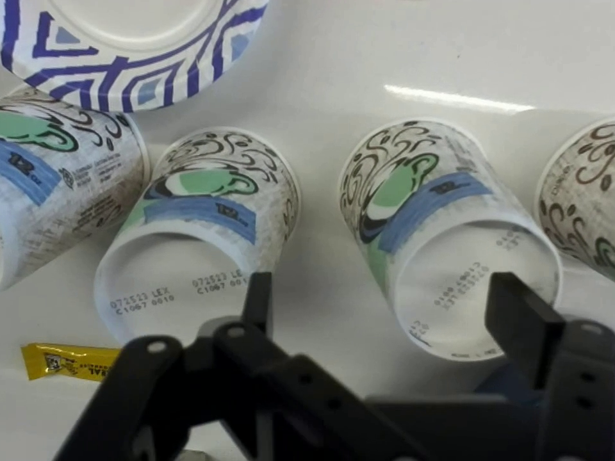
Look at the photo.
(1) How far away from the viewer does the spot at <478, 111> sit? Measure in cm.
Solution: Maybe 25.8 cm.
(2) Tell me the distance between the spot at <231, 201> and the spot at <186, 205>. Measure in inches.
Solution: ~0.9 in
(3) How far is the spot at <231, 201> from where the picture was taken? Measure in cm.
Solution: It's about 19.6 cm away.
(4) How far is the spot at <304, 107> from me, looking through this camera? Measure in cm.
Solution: About 25.7 cm.
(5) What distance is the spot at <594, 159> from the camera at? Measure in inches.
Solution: It's roughly 9.5 in from the lens.
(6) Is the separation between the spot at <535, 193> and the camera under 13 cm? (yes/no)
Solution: no
